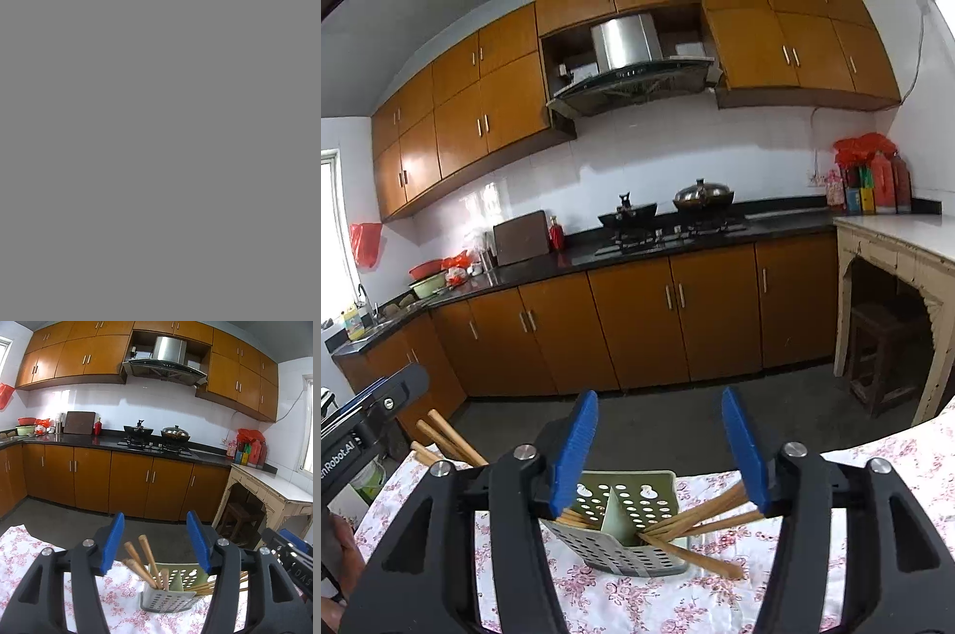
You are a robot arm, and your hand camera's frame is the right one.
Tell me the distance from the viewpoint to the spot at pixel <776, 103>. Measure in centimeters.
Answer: 130.7 centimeters.
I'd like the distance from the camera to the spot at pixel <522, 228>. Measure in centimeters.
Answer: 182.5 centimeters.
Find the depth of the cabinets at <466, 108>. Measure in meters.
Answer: 1.241 meters.
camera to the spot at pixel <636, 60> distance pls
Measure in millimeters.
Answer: 1120 millimeters.
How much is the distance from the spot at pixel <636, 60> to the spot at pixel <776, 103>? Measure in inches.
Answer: 33.3 inches.
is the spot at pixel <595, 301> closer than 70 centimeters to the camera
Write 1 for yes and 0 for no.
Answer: 0
